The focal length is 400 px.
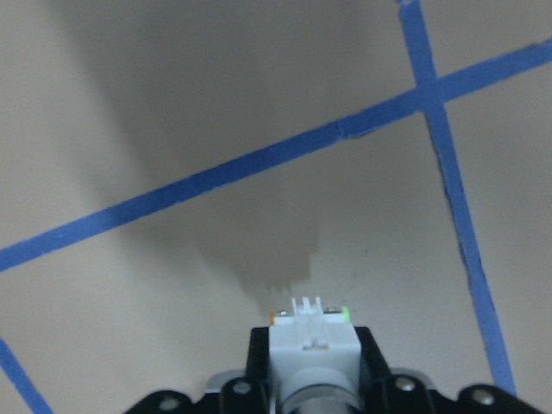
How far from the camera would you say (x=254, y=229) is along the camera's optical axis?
188 millimetres

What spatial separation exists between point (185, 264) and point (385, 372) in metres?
0.11

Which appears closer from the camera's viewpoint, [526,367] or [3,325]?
[3,325]

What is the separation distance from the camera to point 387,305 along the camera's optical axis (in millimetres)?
203

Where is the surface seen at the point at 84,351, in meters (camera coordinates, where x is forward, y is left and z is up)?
(0.199, 0.099, -0.074)

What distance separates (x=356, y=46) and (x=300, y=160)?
54mm

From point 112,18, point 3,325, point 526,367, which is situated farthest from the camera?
point 526,367

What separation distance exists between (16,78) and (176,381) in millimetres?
160

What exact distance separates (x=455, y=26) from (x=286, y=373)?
154mm

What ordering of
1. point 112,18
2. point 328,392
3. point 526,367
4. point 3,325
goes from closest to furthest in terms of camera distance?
point 328,392, point 112,18, point 3,325, point 526,367

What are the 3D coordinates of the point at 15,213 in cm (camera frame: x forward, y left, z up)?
(17.8, 11.9, -0.4)

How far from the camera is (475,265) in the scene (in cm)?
20.0

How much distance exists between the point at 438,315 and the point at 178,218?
141mm

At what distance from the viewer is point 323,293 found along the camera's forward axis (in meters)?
0.20

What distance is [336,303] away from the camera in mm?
201

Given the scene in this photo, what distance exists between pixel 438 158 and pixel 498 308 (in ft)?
0.29

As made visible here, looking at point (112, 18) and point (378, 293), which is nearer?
point (112, 18)

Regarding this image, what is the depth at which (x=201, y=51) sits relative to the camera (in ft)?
0.54

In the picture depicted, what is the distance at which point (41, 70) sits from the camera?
6.42 inches

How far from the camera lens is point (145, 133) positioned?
17.2 cm

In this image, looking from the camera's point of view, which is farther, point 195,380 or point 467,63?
point 195,380

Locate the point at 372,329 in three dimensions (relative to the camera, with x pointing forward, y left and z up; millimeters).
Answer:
(206, -47, -65)

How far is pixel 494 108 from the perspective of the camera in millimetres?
179
